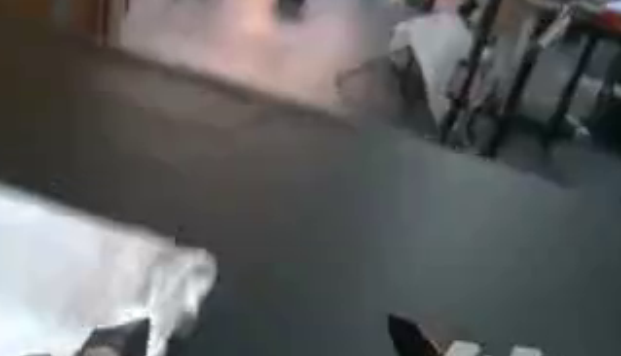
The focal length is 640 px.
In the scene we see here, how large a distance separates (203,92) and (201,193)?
0.506 ft

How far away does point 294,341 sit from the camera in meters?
0.28

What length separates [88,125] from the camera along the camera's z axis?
397 mm

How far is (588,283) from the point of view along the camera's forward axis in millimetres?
412

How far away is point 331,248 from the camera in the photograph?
0.36m

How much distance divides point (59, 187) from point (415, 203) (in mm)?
231

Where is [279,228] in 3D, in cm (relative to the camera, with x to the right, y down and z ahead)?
(-1.9, 2.8, 35.8)

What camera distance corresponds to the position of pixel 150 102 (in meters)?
0.45

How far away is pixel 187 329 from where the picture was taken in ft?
0.86

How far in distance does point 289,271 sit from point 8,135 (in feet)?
0.60

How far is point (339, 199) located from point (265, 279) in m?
0.11

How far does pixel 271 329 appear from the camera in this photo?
283 mm

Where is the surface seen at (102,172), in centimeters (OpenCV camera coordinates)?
(-11.9, -0.3, 35.3)

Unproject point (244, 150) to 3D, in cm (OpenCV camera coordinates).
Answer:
(-4.6, -1.8, 42.9)

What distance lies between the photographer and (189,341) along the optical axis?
257 mm

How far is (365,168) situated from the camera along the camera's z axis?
0.46 metres

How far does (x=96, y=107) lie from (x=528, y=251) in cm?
30.1
